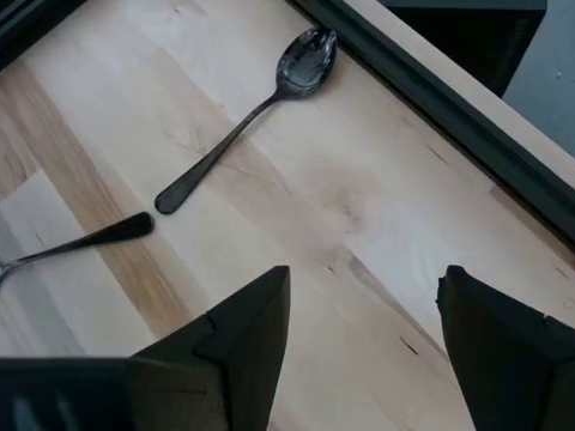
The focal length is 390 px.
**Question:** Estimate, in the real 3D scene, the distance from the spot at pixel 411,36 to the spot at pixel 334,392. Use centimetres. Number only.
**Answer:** 23.8

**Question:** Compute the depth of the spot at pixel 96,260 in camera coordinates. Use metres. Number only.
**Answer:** 0.284

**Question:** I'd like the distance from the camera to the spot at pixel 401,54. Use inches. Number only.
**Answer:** 9.8

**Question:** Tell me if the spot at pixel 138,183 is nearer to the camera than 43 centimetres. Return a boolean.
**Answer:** true

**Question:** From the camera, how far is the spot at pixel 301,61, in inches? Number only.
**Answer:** 10.3

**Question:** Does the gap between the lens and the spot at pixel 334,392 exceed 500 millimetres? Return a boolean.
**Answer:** false

